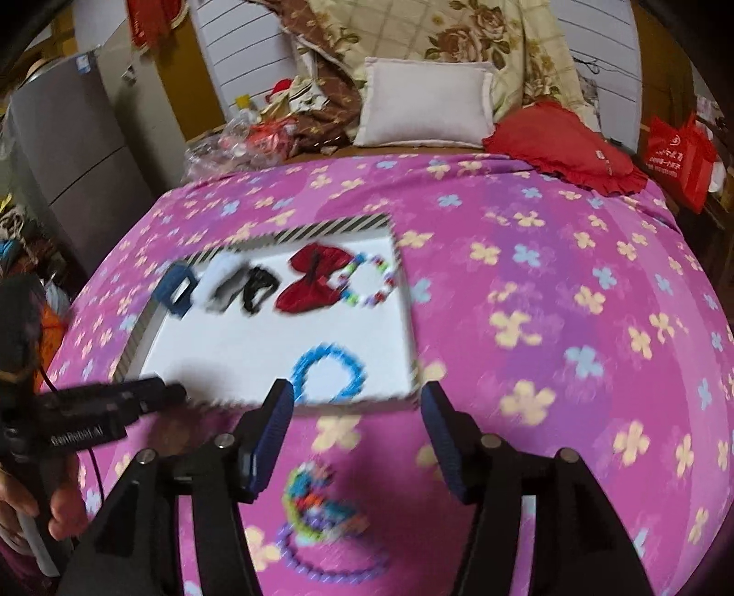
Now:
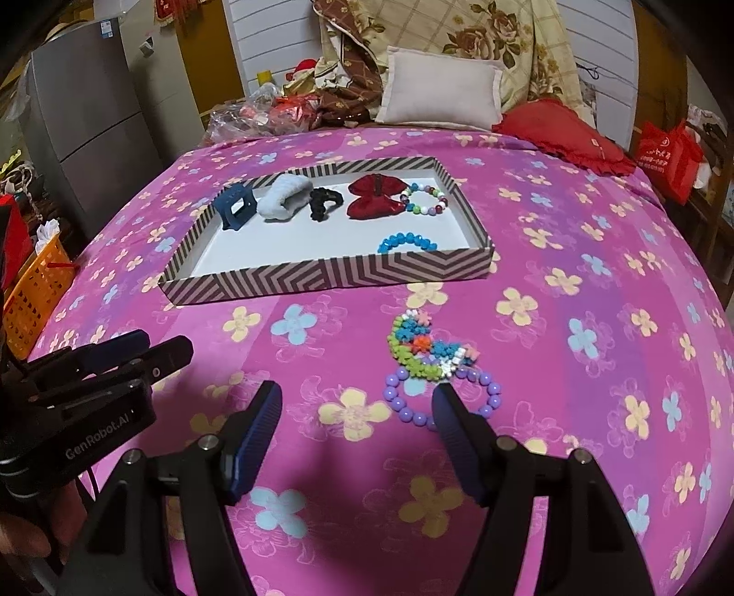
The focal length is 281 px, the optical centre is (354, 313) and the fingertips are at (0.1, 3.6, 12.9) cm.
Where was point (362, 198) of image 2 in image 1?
[294, 283]
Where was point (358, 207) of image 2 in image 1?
[286, 300]
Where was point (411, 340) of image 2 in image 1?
[303, 497]
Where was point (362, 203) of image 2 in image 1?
[291, 294]
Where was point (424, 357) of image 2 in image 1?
[315, 514]
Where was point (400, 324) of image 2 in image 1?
[294, 479]
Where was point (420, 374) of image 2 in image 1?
[305, 534]
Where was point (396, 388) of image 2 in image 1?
[286, 538]
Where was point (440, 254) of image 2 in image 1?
[341, 406]
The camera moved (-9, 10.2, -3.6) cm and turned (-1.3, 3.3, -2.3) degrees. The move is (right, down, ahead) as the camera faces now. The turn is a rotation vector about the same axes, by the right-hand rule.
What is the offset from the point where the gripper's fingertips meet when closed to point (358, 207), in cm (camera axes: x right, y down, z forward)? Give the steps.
In image 1: (286, 300)
Lens distortion: small
Corrected for the turn = (286, 300) rotated by (1.3, -3.3, 2.3) degrees = (269, 290)
Shift in x = 269 - 358 = -89 px
Pixels from centre = 269 - 354 = -85 px
Depth = (focal length · move right - pixels from centre · move ahead) / shift = (281 · (-9) - (-85) · (-3.6)) / (-89) = (-2529 - 306) / (-89) = -2835 / (-89) = 31.9 cm
Right of the camera ≈ 0.5 cm
Down from the camera ≈ -12.7 cm
From the fingertips = (right, down, depth) - fingertips = (0.5, -12.7, 31.9) - (0.1, 3.6, 12.9) = (0.4, -16.3, 19.0) cm
Would the fingertips close on that exact spot? no
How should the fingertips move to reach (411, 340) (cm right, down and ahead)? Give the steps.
In image 1: (303, 497)
Lens distortion: too large to triangulate
Depth by eye ≈ 19.8 cm
Right of the camera = (x - centre x) · depth / focal length = (411 - 354) · 19.8 / 281 = 4.0 cm
Down from the camera = (y - centre y) · depth / focal length = (340 - 313) · 19.8 / 281 = 1.9 cm
From the fingertips = (right, down, depth) - fingertips = (4.0, 1.9, 19.8) - (0.1, 3.6, 12.9) = (3.9, -1.7, 6.9) cm
Would the fingertips close on that exact spot? no
